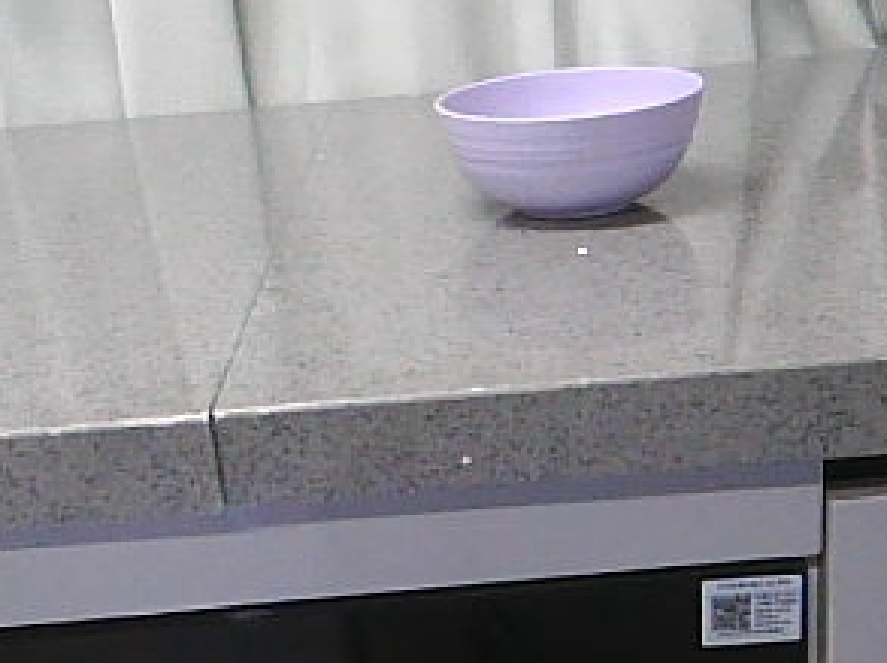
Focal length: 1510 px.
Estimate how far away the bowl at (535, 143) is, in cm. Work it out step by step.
True size ≈ 11.2 cm
Edges: (452, 143), (688, 143)
Size in the image = 688 − 452 = 236 px
Distance from the camera = focal length × true size ÷ size in the image = 1510 × 11.2 ÷ 236 = 71.7 cm
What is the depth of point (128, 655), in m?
0.604
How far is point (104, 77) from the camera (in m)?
1.136
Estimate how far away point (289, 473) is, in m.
0.554
